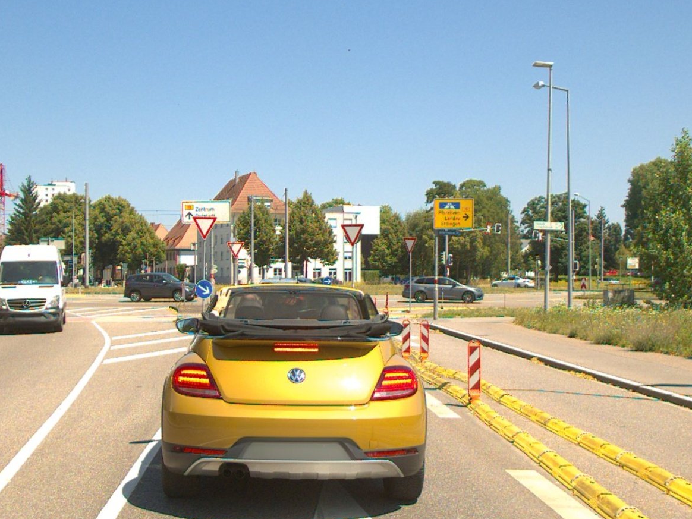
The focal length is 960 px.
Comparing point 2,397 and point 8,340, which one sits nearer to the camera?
point 2,397

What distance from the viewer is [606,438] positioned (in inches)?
358

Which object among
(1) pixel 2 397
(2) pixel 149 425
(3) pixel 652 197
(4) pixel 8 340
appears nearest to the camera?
(2) pixel 149 425

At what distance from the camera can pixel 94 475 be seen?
23.9ft

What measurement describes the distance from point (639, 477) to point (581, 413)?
3.62 m

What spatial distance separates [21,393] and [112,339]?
1178 centimetres

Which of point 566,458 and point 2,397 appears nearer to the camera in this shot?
point 566,458

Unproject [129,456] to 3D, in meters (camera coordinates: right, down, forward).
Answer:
(-1.83, 1.59, 8.02)

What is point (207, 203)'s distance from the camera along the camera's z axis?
35775 mm

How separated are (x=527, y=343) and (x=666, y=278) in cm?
1581

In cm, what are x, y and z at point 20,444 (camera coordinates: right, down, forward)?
(-302, 164, 877)

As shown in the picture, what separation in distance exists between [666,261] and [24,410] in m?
28.0

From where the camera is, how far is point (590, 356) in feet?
59.8

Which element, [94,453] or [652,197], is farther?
[652,197]

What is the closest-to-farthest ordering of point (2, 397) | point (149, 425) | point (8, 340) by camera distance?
point (149, 425), point (2, 397), point (8, 340)

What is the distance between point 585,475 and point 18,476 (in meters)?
4.35

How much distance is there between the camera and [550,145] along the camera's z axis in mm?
31863

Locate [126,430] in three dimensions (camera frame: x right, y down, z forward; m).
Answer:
(-2.18, 1.63, 9.44)

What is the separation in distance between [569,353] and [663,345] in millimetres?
1875

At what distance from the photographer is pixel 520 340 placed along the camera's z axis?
74.8 feet

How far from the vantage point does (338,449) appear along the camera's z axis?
5.91 meters

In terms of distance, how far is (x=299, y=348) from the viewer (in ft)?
20.1

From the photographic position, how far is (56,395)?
1244 cm
